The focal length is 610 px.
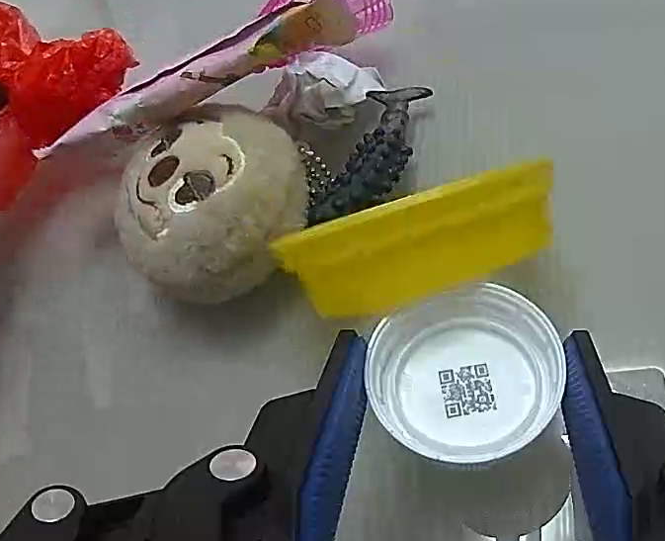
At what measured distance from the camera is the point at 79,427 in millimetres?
199

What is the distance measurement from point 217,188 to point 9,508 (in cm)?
14.1

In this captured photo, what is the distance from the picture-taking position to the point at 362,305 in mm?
169

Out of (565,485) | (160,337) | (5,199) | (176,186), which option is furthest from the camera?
(5,199)

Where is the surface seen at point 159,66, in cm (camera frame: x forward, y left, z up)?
(35.0, 11.1, 12.0)

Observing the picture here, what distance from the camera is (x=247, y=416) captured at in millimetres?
180

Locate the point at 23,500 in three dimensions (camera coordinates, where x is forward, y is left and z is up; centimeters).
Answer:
(18.7, 11.4, -8.3)

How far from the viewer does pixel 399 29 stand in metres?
0.286

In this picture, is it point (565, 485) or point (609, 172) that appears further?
point (609, 172)

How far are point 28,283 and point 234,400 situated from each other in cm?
14.1

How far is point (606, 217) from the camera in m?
0.177

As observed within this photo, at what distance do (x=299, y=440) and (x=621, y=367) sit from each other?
9.8cm

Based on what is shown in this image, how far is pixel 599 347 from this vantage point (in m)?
0.153

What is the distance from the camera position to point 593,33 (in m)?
0.236

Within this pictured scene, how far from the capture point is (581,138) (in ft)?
0.658

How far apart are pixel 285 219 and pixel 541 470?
101mm

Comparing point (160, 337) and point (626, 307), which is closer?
point (626, 307)
